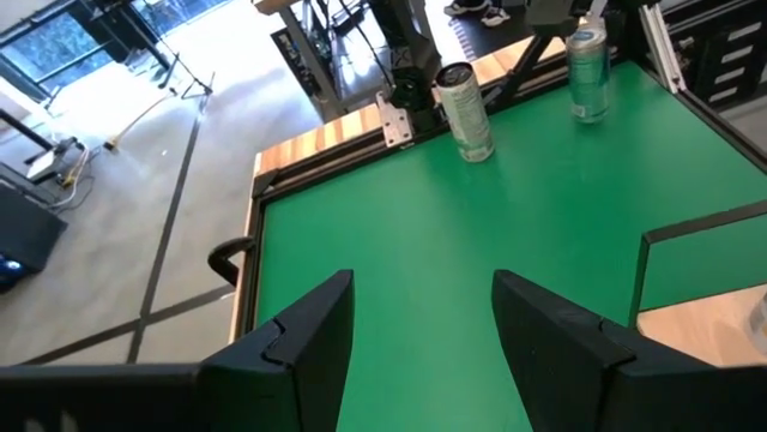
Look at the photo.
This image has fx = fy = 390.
Quick check: width of the can at (461, 103)? 54 millimeters.
Give me the longest visible dimension of the can at (461, 103). 159 millimeters.
Quick one: depth of the can at (461, 103)? 555 millimeters.
